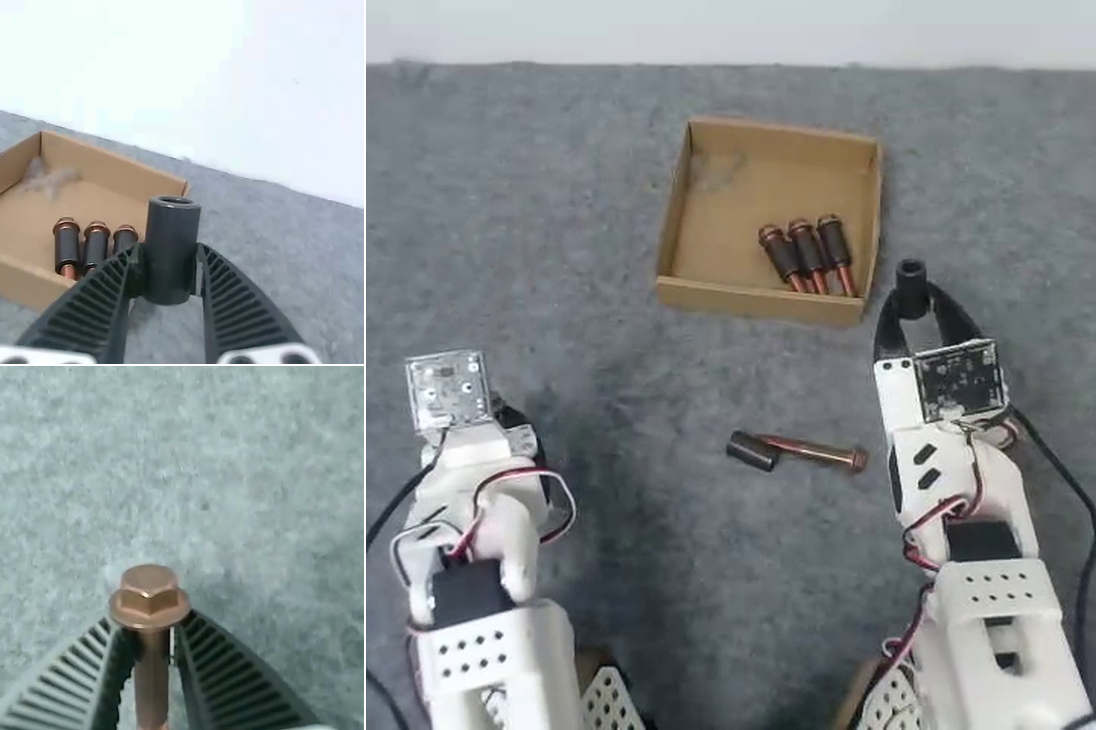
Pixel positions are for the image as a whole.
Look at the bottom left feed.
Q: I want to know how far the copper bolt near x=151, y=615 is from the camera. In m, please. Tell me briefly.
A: The camera is separated from the copper bolt near x=151, y=615 by 0.115 metres.
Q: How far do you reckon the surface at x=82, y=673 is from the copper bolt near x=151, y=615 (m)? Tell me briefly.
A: From the surface at x=82, y=673 to the copper bolt near x=151, y=615 it is 0.025 metres.
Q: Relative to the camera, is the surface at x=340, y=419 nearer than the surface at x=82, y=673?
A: No.
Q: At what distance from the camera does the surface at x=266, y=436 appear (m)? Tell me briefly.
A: The surface at x=266, y=436 is at a depth of 0.208 metres.
